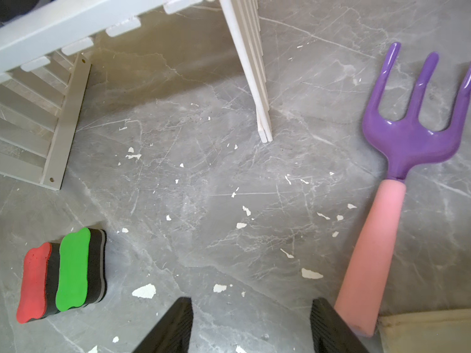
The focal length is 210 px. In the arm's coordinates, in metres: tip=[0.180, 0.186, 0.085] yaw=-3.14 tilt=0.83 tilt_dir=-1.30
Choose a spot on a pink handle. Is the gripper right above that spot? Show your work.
Pink handle: at (373, 259)
Going straight down, the gripper lands at: (277, 290)
Offset right in the picture ≈ 0.070 m
Offset up in the picture ≈ 0.023 m
Picture right, in the arm's axes = (cos(yaw), sin(yaw)) = (cos(-3.14), sin(-3.14)) = (-1.000, -0.002)
Picture up, in the arm's axes = (-sin(yaw), cos(yaw)) = (0.002, -1.000)
Move = offset right × picture right + offset up × picture up = 0.070 × (-1.000, -0.002) + 0.023 × (0.002, -1.000) = (-0.070, -0.023) m
Target = tip + move = (0.180, 0.186) + (-0.070, -0.023) = (0.110, 0.163) m
Length of the move = √((-0.070)² + (-0.023)²) = 0.074 m
Lined up (within 0.02 m)? 0.074 ≥ 0.02, so no
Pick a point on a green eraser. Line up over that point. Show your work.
Green eraser: at (72, 269)
Going straight down, the gripper lands at: (277, 290)
Offset right in the picture ≈ -0.201 m
Offset up in the picture ≈ 0.012 m
Picture right, in the arm's axes = (cos(yaw), sin(yaw)) = (cos(-3.14), sin(-3.14)) = (-1.000, -0.002)
Picture up, in the arm's axes = (-sin(yaw), cos(yaw)) = (0.002, -1.000)
Move = offset right × picture right + offset up × picture up = -0.201 × (-1.000, -0.002) + 0.012 × (0.002, -1.000) = (0.201, -0.012) m
Target = tip + move = (0.180, 0.186) + (0.201, -0.012) = (0.381, 0.174) m
Length of the move = √(0.201² + (-0.012)²) = 0.201 m
Lined up before the move (within 0.02 m)? 0.201 ≥ 0.02, so no
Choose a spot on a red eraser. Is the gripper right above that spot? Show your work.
Red eraser: at (35, 283)
Going straight down, the gripper lands at: (277, 290)
Offset right in the picture ≈ -0.246 m
Offset up in the picture ≈ -0.001 m
Picture right, in the arm's axes = (cos(yaw), sin(yaw)) = (cos(-3.14), sin(-3.14)) = (-1.000, -0.002)
Picture up, in the arm's axes = (-sin(yaw), cos(yaw)) = (0.002, -1.000)
Move = offset right × picture right + offset up × picture up = -0.246 × (-1.000, -0.002) + (-0.001) × (0.002, -1.000) = (0.246, 0.001) m
Target = tip + move = (0.180, 0.186) + (0.246, 0.001) = (0.426, 0.187) m
Length of the move = √(0.246² + 0.001²) = 0.246 m
Lined up (within 0.02 m)? 0.246 ≥ 0.02, so no
